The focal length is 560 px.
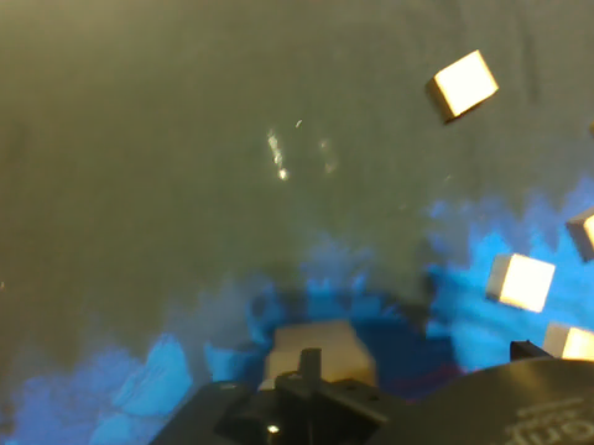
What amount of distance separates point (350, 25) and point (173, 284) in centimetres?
21.9

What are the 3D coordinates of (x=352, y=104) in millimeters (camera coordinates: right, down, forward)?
(39, -83, 394)

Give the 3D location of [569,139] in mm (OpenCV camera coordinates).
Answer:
(197, -60, 399)

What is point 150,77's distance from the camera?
0.389 metres

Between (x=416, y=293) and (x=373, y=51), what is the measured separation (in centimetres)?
17.5

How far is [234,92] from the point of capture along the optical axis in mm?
391

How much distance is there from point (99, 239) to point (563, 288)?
33.0 cm

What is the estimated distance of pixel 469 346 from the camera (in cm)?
39.7

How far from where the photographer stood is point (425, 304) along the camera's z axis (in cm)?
39.6

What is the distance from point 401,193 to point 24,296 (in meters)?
0.268

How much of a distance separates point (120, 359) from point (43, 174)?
13.5cm

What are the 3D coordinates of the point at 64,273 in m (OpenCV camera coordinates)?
(-0.157, 0.035, 0.388)

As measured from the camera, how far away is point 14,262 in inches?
15.24

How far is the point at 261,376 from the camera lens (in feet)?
1.285

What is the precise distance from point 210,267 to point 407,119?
17.4 cm

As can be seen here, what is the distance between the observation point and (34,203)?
15.25 inches

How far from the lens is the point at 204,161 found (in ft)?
1.281

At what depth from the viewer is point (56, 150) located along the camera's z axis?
0.387m
